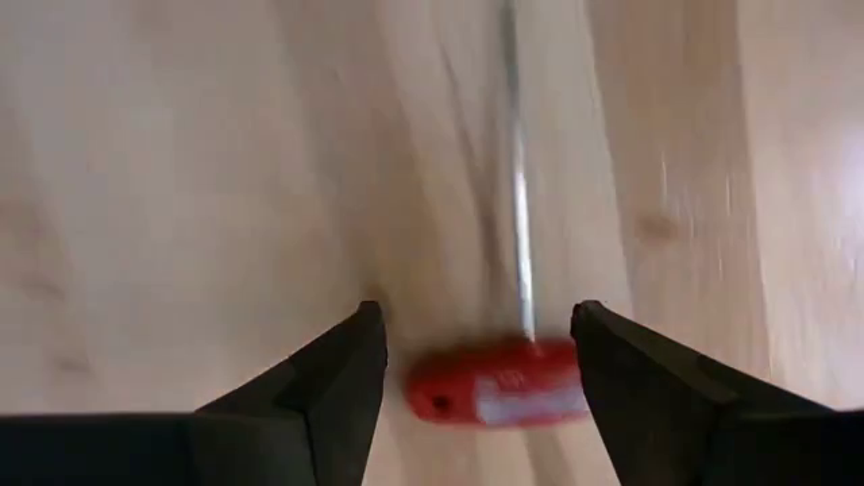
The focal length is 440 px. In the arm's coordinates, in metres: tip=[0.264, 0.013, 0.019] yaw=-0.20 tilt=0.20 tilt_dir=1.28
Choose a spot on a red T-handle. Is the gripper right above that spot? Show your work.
Red T-handle: at (502, 385)
Spot straight below the gripper: (471, 287)
Offset right in the picture: about 0.008 m
Offset up in the picture: about -0.026 m
Picture right, in the arm's axes = (cos(yaw), sin(yaw)) = (cos(-0.20), sin(-0.20)) = (0.980, -0.199)
Picture up, in the arm's axes = (-sin(yaw), cos(yaw)) = (0.199, 0.980)
Move = offset right * picture right + offset up * picture up = 0.008 * (0.980, -0.199) + (-0.026) * (0.199, 0.980) = (0.003, -0.027) m
Goal = tip + move = (0.264, 0.013) + (0.003, -0.027) = (0.267, -0.014) m
Distance to move = sqrt(0.003^2 + (-0.027)^2) = 0.027 m
Lined up (within 0.02 m)? 0.027 >= 0.02, so no
